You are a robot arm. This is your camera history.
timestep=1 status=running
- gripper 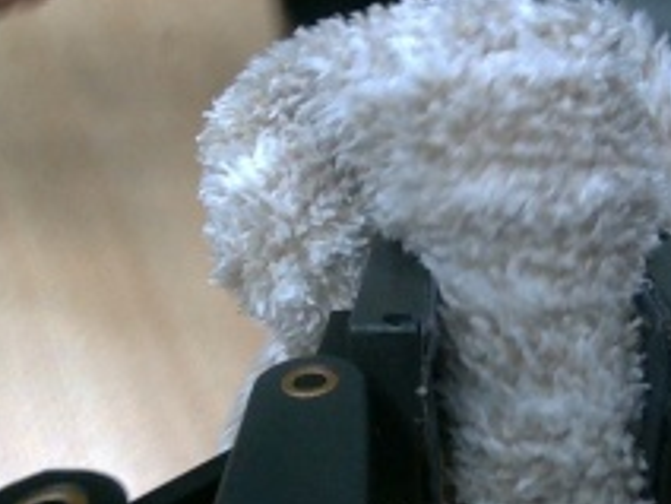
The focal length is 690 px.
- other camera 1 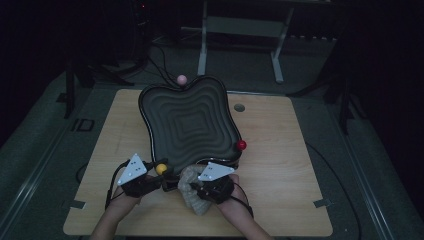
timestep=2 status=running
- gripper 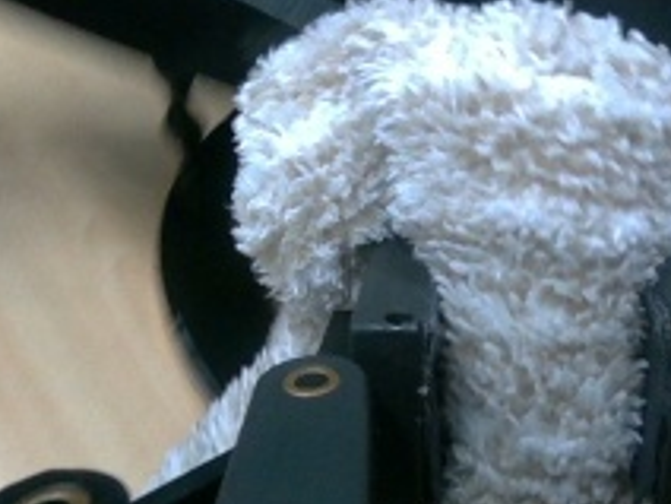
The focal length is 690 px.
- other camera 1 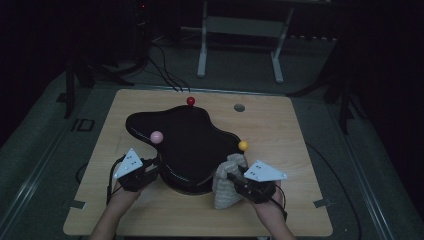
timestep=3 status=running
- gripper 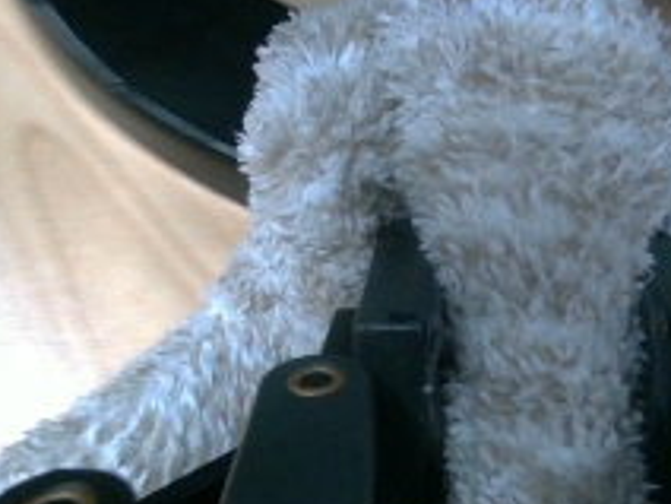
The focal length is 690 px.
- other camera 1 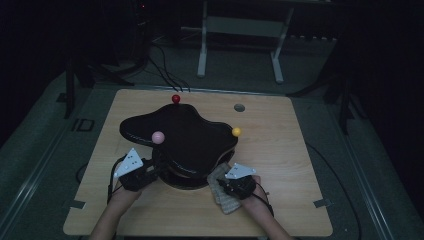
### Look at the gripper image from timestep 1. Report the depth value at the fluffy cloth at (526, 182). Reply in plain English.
The depth at the fluffy cloth at (526, 182) is 86 mm.

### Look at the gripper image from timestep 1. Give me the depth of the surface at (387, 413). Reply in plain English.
The distance from the camera to the surface at (387, 413) is 76 mm.

